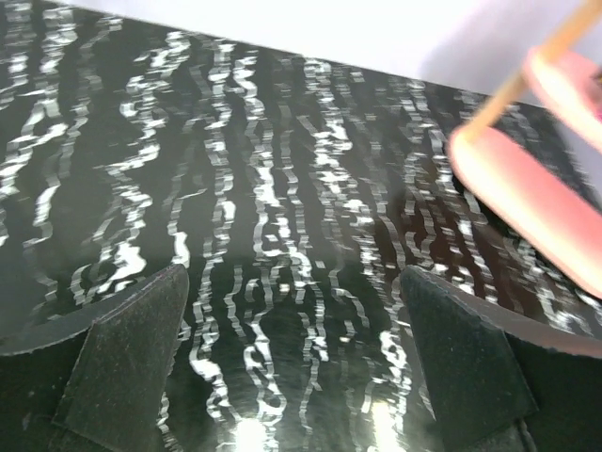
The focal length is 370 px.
- the point at (309, 318) distance from viewpoint: 42.3 cm
- far object the point at (459, 145) vs the point at (256, 283): the point at (459, 145)
- range offset the point at (170, 37) behind the point at (292, 231): 10.2 cm
- measured depth of the point at (470, 280): 52.9 cm
- the point at (170, 37)–the point at (292, 231) distance: 37.7 cm
- camera range to the point at (55, 302): 34.9 cm
